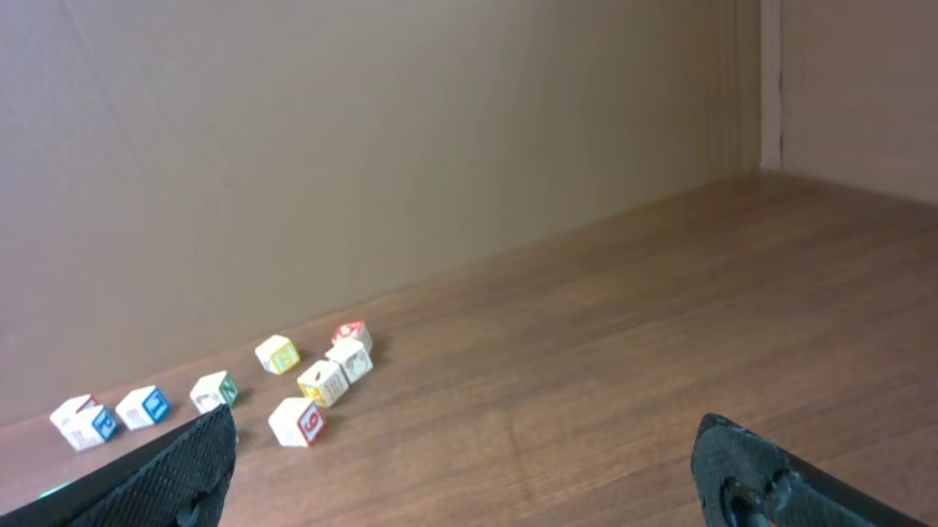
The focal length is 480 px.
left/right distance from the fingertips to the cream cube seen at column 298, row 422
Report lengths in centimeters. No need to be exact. Around 14 centimeters to the left.
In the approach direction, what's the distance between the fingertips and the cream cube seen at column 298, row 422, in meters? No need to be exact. About 0.23 meters, forward only.
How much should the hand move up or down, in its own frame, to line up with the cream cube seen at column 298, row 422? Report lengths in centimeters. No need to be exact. Go 22 centimeters down.
